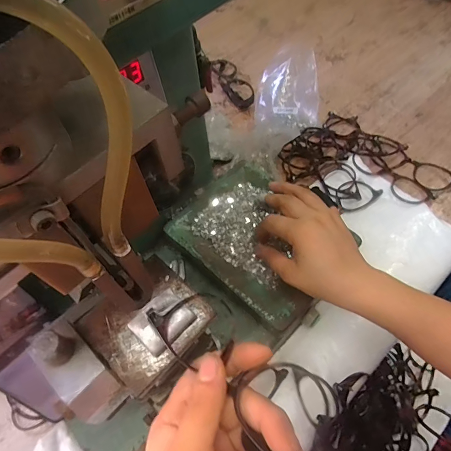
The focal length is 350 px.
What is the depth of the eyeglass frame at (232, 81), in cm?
71.9
